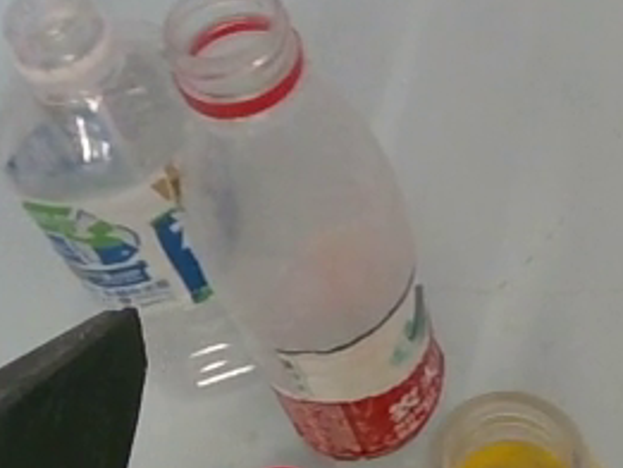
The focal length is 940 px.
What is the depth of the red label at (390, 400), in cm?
33.2
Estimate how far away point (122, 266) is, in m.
0.322
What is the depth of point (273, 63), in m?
0.212
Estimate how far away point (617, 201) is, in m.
0.442
